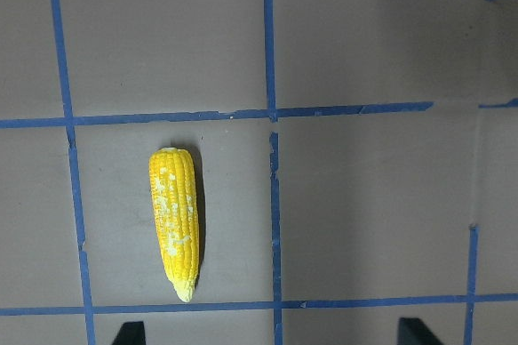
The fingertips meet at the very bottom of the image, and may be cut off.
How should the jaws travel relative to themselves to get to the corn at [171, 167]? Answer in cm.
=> left 8.4, up 4.1, forward 29.0
